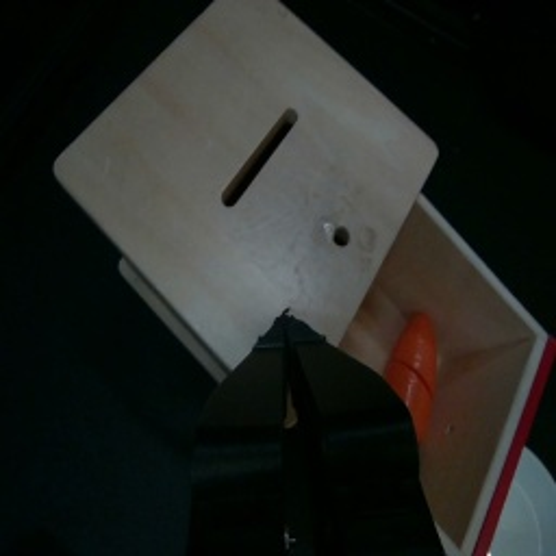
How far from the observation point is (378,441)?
7.2 centimetres

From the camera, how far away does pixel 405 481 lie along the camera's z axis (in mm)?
72

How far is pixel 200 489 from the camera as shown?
0.229ft

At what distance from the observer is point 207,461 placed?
7.0 centimetres
